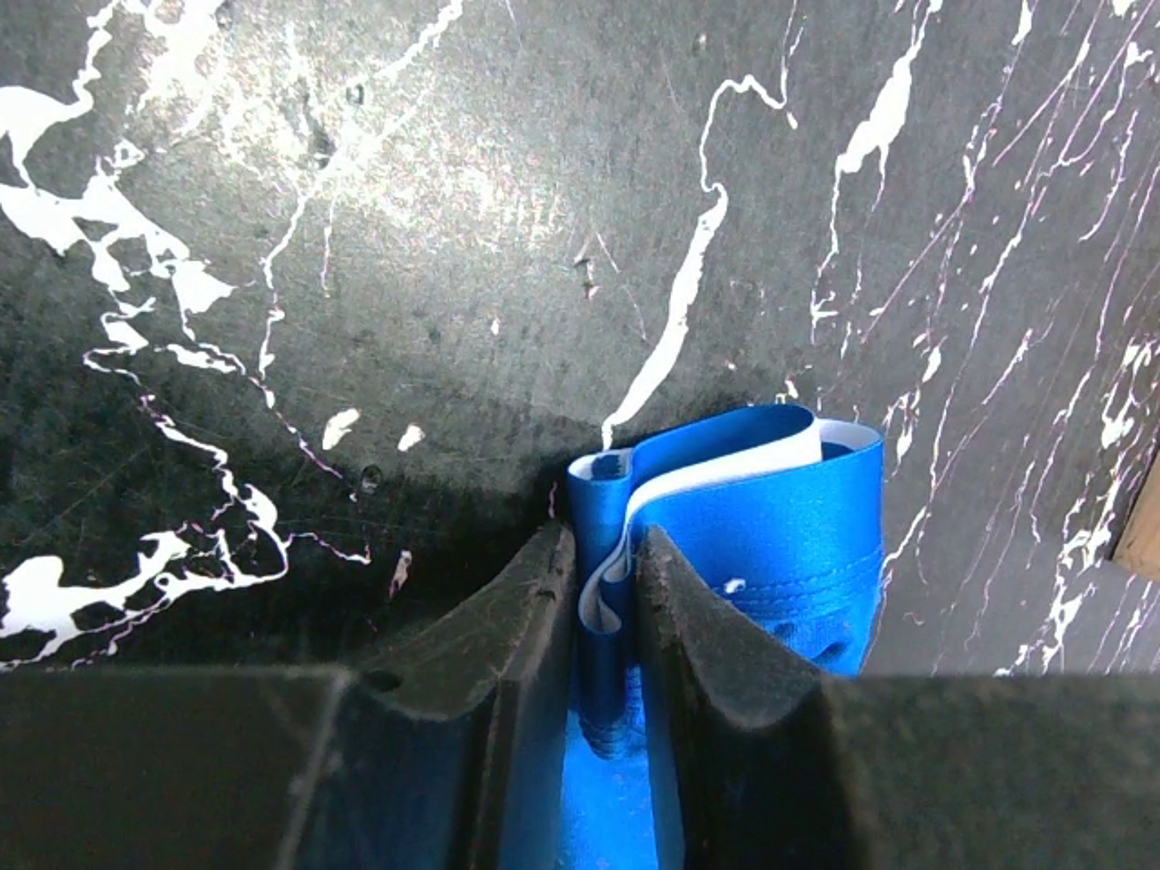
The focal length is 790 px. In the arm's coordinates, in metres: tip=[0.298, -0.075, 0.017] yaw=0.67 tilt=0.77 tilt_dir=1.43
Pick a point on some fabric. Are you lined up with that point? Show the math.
Fabric: at (758, 481)
Going straight down, the gripper lands at: (600, 535)
Gap right in the image ≈ 0.026 m
Gap up in the image ≈ 0.010 m
Image right, in the arm's axes = (cos(yaw), sin(yaw)) = (cos(0.67), sin(0.67)) = (0.784, 0.621)
Image up, in the arm's axes = (-sin(yaw), cos(yaw)) = (-0.621, 0.784)
Move = gap right · image right + gap up · image up = 0.026 · (0.784, 0.621) + 0.010 · (-0.621, 0.784) = (0.014, 0.024) m
New position = tip + move = (0.298, -0.075) + (0.014, 0.024) = (0.312, -0.051) m
Distance to move = √(0.014² + 0.024²) = 0.028 m
Lined up (within 0.02 m)? 0.028 ≥ 0.02, so no
